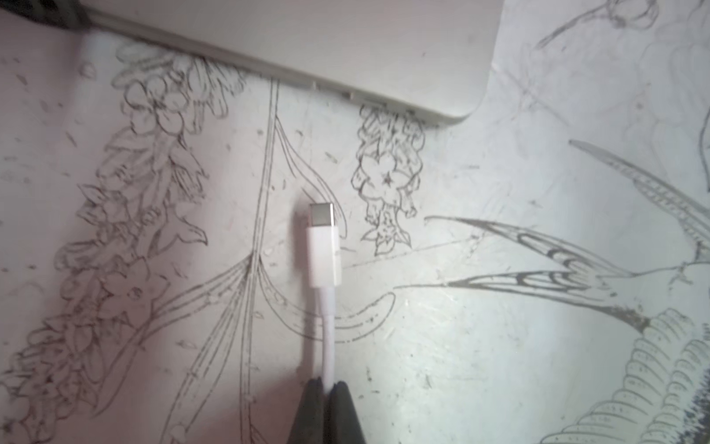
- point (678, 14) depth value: 0.135 metres.
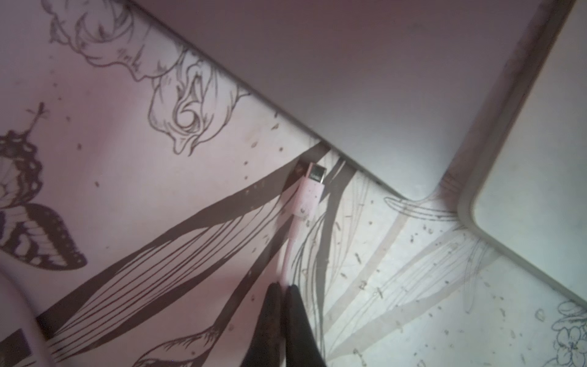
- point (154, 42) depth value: 0.091 metres.
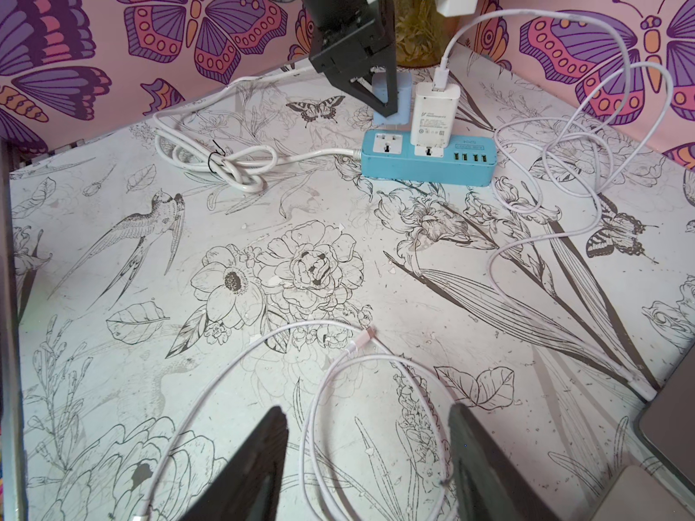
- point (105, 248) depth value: 0.341 metres.
